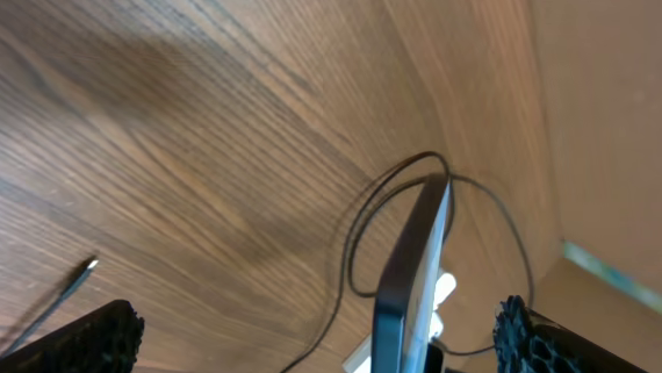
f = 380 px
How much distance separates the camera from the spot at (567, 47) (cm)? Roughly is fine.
42
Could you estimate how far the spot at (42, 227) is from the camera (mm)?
251
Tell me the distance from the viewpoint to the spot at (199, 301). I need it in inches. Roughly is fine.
14
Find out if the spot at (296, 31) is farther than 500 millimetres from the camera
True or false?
false
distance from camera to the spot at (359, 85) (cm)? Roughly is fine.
34
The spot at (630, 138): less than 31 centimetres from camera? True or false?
false
